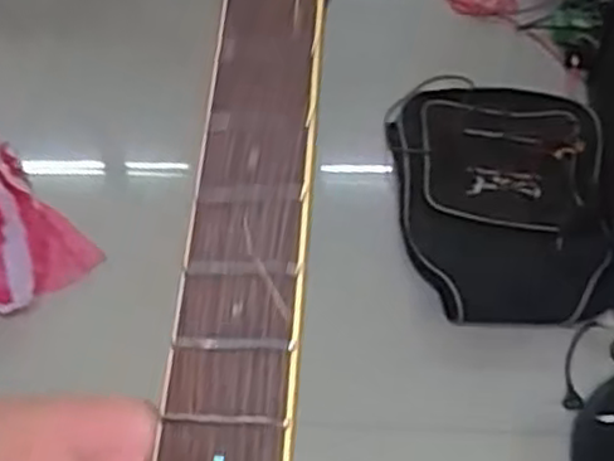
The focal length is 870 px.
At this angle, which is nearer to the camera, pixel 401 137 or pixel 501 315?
pixel 501 315

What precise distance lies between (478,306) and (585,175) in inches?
17.90

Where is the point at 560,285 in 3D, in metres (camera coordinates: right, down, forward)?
(0.491, 0.106, 1.666)

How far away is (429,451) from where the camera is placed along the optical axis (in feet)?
4.894

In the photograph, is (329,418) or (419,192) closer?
(329,418)

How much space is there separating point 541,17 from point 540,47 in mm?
82

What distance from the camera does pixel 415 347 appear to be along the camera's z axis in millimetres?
1611

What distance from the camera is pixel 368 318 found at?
1635 mm

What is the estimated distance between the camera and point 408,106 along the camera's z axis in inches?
79.16

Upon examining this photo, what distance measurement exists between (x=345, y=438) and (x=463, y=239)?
0.485 m

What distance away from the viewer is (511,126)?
2031 mm

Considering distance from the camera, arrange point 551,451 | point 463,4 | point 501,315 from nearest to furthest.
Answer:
point 551,451
point 501,315
point 463,4

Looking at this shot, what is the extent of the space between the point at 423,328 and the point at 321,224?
0.957ft

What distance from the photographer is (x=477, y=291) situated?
1.672m

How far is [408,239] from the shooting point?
1741 mm

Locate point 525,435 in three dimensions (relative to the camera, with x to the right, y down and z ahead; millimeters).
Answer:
(379, 355, 1496)

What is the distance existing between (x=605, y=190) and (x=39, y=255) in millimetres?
1180

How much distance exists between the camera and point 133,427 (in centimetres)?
30.7

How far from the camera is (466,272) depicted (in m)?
1.696

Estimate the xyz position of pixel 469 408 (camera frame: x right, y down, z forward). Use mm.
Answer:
(290, 317, 1538)

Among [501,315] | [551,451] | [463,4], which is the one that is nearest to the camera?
[551,451]

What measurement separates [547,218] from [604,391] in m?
0.410
